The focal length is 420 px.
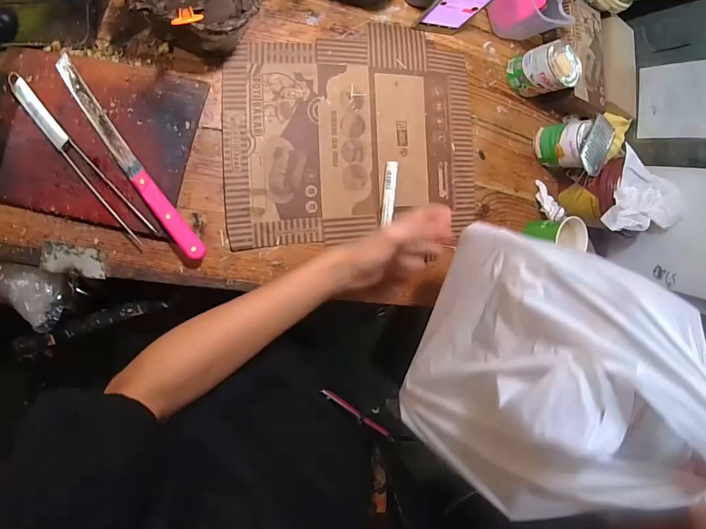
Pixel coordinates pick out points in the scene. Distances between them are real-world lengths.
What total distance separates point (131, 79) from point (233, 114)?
135mm

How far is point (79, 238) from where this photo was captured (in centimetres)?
41.7

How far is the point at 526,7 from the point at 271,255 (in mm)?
537

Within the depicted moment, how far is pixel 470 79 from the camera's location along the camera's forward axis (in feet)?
1.841

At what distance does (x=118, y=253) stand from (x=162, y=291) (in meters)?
0.115

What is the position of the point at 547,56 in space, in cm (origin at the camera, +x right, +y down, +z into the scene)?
(27.0, -29.6, 48.5)

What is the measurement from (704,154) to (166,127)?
1182mm

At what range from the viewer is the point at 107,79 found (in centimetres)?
38.6

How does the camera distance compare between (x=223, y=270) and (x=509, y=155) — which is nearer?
(x=223, y=270)

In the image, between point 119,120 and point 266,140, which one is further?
point 266,140

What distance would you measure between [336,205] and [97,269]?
0.311 meters

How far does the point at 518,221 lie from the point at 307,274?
0.391 metres

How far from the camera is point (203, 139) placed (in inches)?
17.85

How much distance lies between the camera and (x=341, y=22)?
1.597 ft

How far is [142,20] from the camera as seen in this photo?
404 mm

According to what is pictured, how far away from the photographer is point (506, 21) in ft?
1.780

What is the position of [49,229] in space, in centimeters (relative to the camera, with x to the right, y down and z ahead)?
(-37.0, -4.2, 40.2)

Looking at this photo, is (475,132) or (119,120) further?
(475,132)

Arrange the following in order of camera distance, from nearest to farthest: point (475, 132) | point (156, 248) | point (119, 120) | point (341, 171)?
point (119, 120) < point (156, 248) < point (341, 171) < point (475, 132)

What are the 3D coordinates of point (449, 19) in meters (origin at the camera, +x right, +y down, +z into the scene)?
(0.127, -0.337, 0.485)

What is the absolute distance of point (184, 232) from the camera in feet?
1.417

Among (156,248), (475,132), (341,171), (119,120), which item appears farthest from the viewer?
(475,132)

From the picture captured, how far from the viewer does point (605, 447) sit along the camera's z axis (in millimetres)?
194
